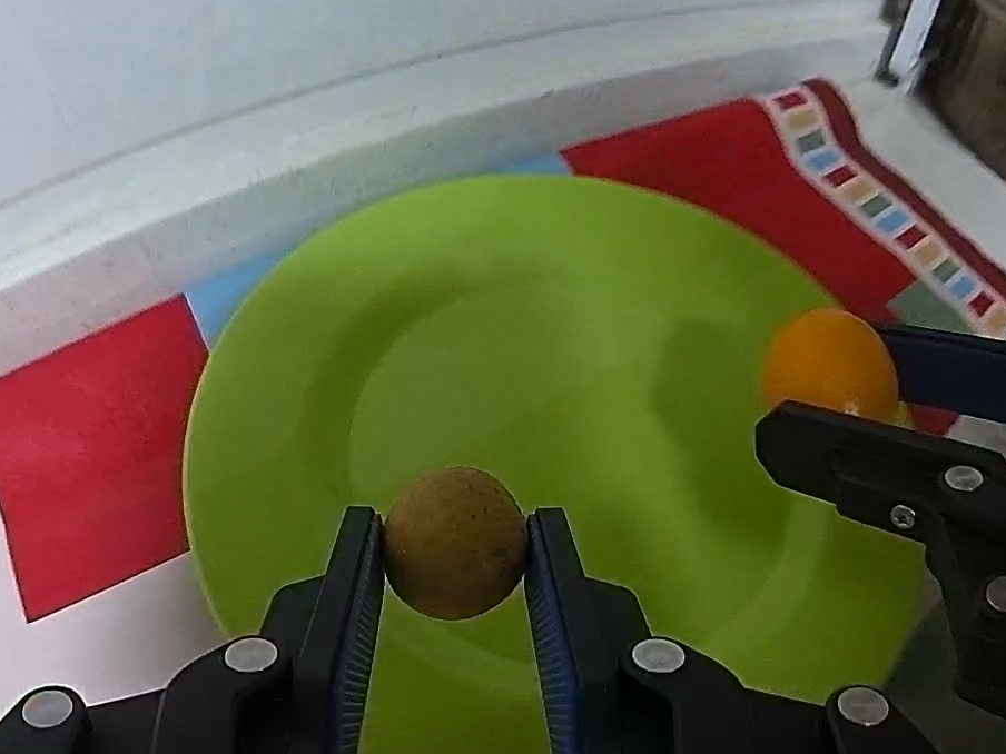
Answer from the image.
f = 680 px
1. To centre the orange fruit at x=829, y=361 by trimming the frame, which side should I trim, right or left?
left
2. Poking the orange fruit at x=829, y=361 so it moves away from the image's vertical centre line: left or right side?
left
